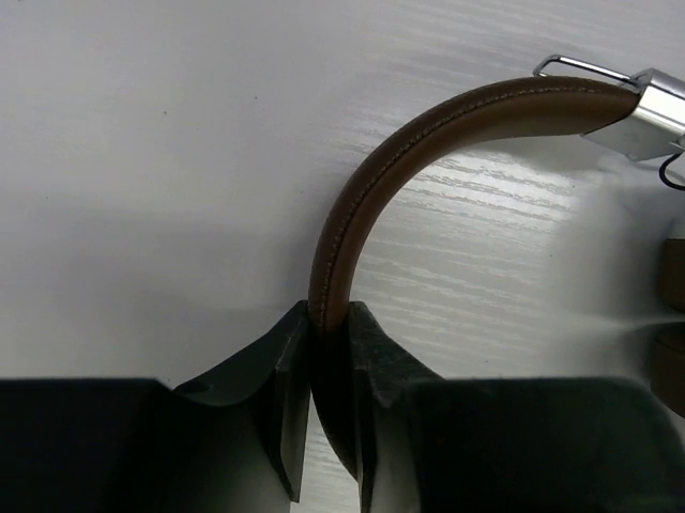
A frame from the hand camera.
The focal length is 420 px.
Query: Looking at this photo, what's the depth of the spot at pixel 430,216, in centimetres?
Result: approximately 15.1 centimetres
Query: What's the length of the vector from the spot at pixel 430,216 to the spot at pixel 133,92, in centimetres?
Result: approximately 11.1 centimetres
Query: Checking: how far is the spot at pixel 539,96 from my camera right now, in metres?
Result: approximately 0.116 metres
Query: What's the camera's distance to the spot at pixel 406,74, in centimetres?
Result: approximately 14.6 centimetres
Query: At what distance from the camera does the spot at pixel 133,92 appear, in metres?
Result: approximately 0.140 metres
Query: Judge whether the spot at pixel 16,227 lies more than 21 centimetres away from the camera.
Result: no
